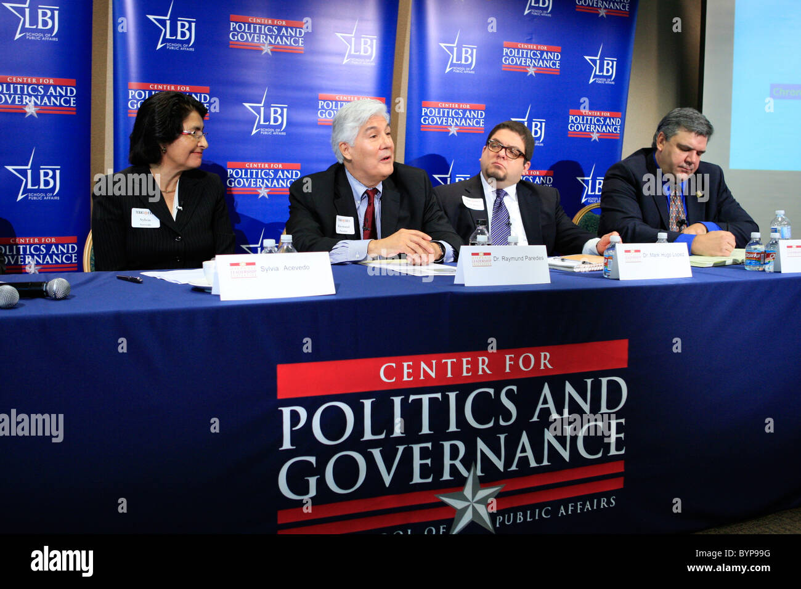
Prompt: Please give distance of the woman in pinstripe suit @ column 162, row 194 from the paper document on table @ column 408, row 268.
Response: Somewhere around 0.94 meters.

Prompt: Camera-to-surface at column 319, row 341 range?
Response: Roughly 1.60 meters.

Prompt: quick check: the paper document on table @ column 408, row 268 or the woman in pinstripe suit @ column 162, row 194 closer to cam?
Response: The paper document on table is closer to the camera.

Prompt: Of the two, the man with white hair @ column 368, row 199 and the surface at column 296, row 124, which is closest to the camera?
Response: Should be the man with white hair @ column 368, row 199.

Prompt: Camera-to-man in dark suit @ column 514, row 199 range?
Response: Estimated at 2.91 meters.

Prompt: What distance is there between the man with white hair @ column 368, row 199 and the man in dark suit @ column 514, row 199?
Response: Around 0.63 meters.

Prompt: depth of the surface at column 364, row 435
Response: It's 1.63 meters away.

